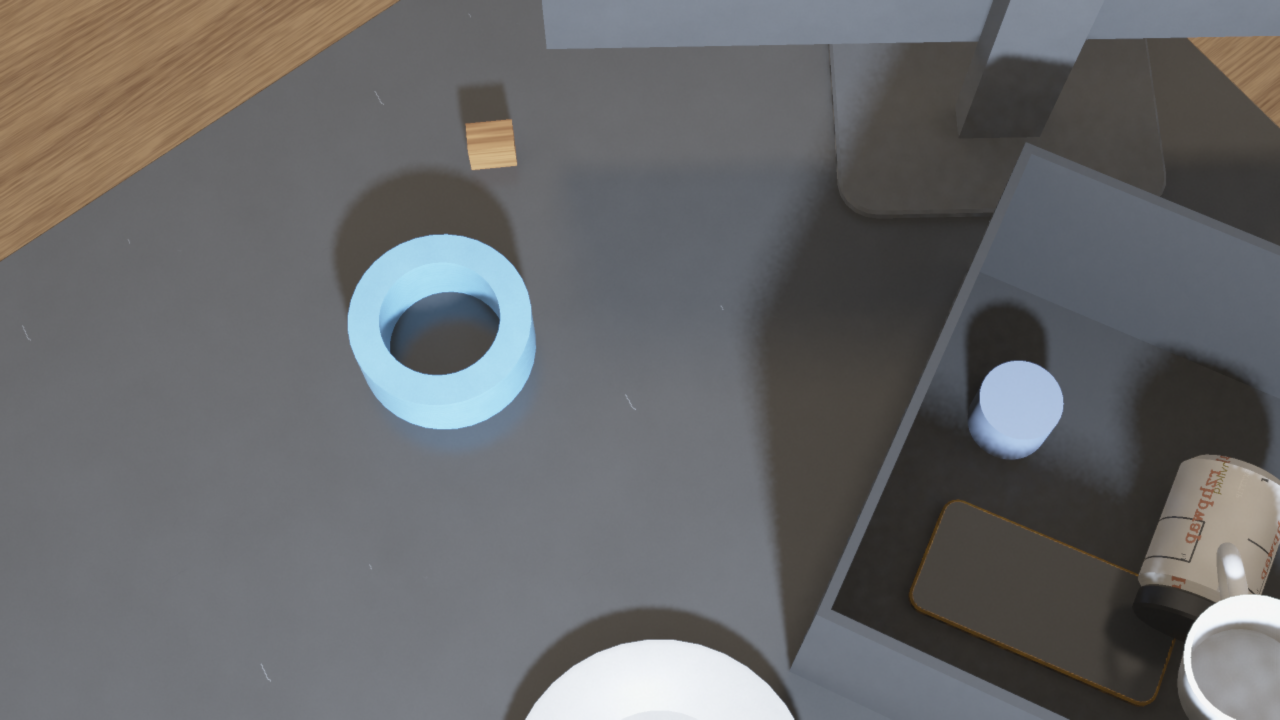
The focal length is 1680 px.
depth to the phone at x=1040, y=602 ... 102.3 centimeters
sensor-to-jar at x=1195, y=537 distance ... 97.2 centimeters
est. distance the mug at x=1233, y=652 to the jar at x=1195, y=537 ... 6.8 centimeters
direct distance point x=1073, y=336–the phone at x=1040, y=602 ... 18.1 centimeters
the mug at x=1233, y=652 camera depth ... 94.7 centimeters
